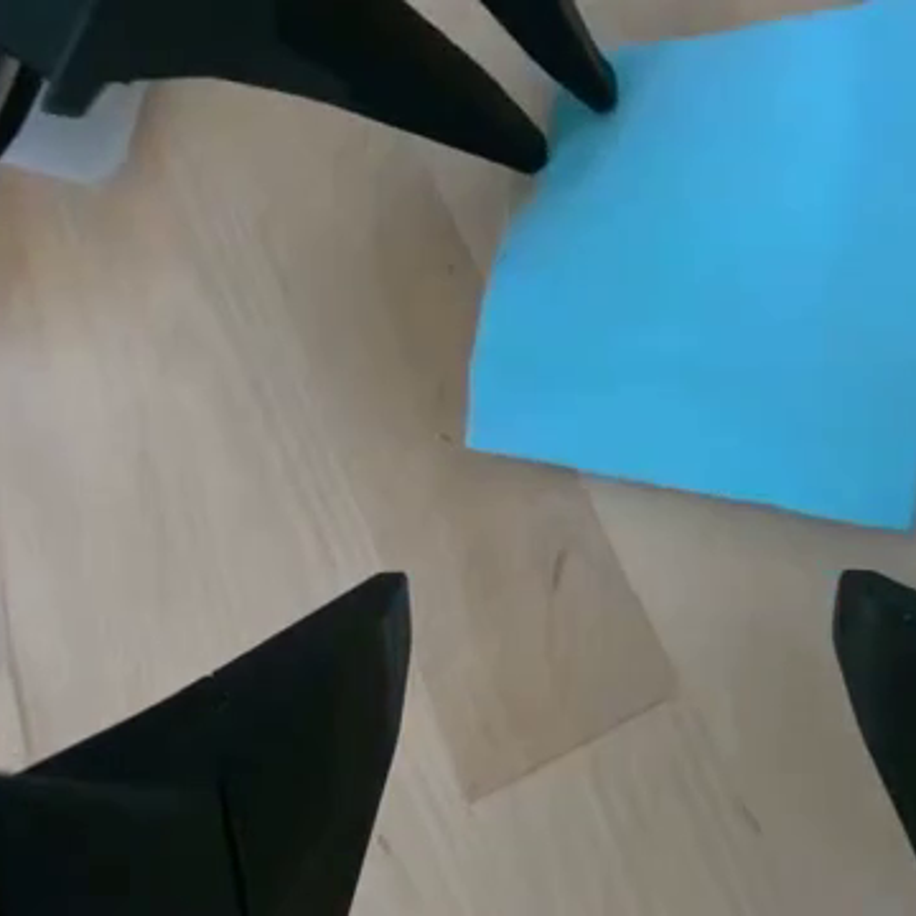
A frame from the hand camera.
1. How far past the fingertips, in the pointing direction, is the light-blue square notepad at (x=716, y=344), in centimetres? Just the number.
3.1
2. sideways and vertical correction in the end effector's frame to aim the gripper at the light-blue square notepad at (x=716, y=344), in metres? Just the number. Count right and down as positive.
0.017, -0.028
